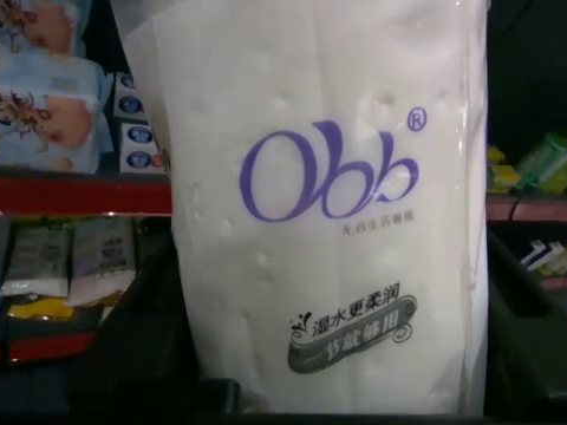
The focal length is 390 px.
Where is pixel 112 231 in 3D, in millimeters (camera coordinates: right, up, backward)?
(-338, -40, -761)

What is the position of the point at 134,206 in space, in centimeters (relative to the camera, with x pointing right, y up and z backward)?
(-16.8, 0.6, -43.0)

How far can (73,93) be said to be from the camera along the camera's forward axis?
335 mm

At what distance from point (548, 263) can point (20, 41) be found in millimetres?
1399

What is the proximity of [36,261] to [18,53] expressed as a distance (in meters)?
0.486

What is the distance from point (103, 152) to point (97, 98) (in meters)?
0.083

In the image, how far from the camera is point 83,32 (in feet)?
1.523

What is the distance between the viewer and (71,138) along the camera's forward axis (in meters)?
0.362

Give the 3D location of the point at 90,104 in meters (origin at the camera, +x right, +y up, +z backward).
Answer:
(-0.174, 0.097, -0.346)

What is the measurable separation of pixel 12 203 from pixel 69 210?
0.050 metres

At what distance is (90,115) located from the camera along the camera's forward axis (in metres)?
0.354

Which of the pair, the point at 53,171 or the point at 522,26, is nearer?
the point at 53,171

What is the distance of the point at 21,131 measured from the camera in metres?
0.343

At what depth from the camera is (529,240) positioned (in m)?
1.159

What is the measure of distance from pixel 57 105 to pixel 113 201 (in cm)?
11.8

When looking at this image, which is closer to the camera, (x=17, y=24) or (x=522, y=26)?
(x=17, y=24)

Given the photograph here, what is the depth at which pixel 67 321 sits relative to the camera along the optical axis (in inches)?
27.39

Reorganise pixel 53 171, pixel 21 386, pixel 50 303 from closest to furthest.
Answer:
pixel 53 171
pixel 50 303
pixel 21 386

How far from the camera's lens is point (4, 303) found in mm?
669

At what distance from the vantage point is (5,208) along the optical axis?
15.12 inches

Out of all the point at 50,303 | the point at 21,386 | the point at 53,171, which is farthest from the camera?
the point at 21,386

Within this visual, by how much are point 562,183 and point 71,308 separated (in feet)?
3.392
